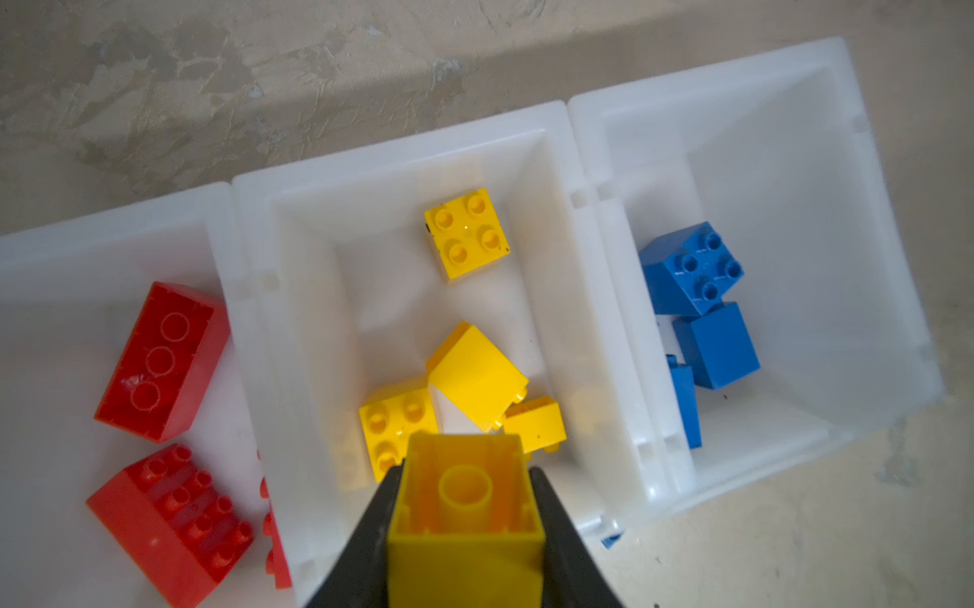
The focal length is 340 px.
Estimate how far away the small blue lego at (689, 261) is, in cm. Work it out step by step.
True span ≈ 4.2 cm
Edge pixels: (680, 230), (705, 313)
Span in the image = sqrt((705 - 680)^2 + (313 - 230)^2) = 87 px
Distance from the camera = focal length * true span / span in the image = 340 * 4.2 / 87 = 16.4 cm
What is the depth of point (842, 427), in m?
0.166
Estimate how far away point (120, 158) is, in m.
0.186
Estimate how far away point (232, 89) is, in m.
0.192
